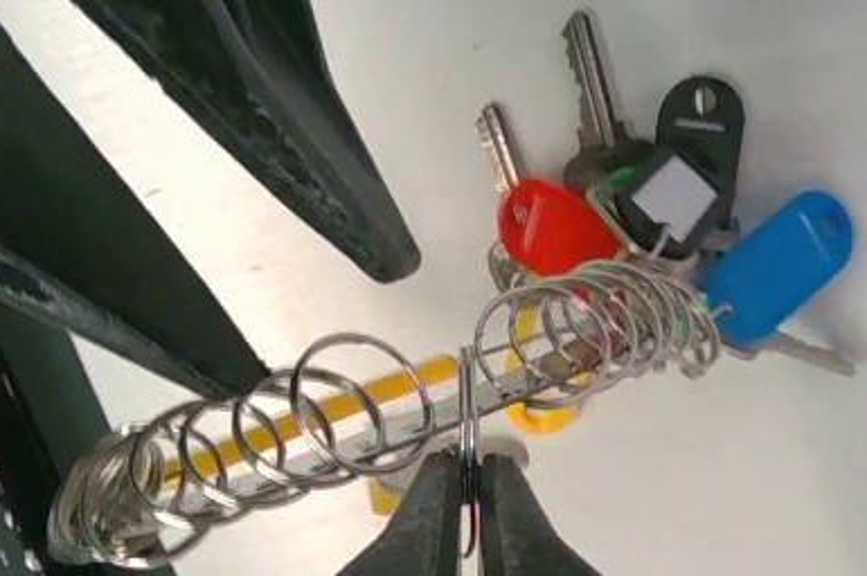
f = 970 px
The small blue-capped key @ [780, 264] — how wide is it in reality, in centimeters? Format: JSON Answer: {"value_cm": 2.0}
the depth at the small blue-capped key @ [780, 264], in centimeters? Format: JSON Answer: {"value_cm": 23.0}
